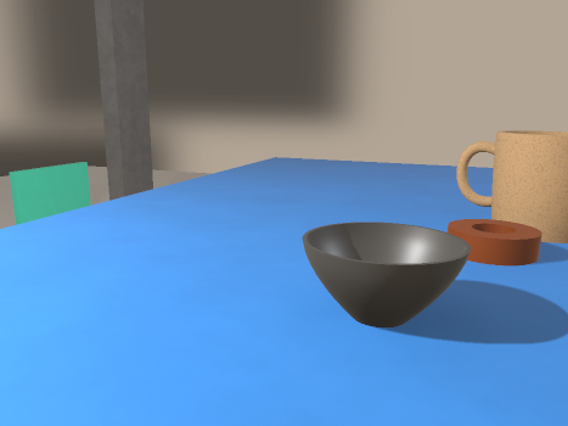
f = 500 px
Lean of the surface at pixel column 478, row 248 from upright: 0 degrees
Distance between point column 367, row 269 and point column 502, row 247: 17 cm
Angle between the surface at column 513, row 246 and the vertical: 2 degrees
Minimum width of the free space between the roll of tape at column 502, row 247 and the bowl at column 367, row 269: 9 cm
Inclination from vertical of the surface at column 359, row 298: 35 degrees
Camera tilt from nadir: 78 degrees
